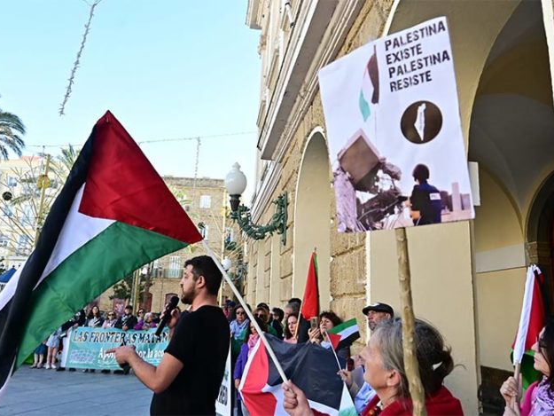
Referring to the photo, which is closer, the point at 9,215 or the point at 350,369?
the point at 350,369

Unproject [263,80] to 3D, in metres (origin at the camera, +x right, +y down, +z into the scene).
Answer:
(-0.45, -4.31, 16.54)

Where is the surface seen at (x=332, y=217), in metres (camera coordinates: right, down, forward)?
(0.63, 0.11, 5.47)

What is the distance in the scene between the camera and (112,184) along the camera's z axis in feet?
9.04

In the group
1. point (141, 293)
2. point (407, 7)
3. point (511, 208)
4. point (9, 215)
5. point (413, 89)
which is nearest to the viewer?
point (413, 89)

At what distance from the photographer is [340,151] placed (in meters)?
1.87

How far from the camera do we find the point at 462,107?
13.3 feet

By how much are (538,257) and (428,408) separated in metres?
6.44

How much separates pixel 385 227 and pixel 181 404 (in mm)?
1490

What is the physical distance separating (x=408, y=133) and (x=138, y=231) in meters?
1.72

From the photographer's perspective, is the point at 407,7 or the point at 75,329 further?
the point at 75,329

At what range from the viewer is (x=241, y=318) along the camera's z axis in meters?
8.95

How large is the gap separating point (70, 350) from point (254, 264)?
22.7ft

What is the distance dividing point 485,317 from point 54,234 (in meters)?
7.74

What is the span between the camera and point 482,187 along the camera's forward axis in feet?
28.0

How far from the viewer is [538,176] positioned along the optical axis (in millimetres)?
7504

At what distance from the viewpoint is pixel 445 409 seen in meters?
2.03

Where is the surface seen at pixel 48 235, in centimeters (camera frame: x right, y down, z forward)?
(-123, 15, 264)

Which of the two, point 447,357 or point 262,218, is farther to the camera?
point 262,218

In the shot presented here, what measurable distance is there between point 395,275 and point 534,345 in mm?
1208

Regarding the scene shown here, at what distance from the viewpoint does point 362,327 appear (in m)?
4.16

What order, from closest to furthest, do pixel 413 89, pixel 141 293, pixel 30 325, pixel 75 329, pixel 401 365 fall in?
1. pixel 413 89
2. pixel 401 365
3. pixel 30 325
4. pixel 75 329
5. pixel 141 293

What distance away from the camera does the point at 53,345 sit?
12.8m
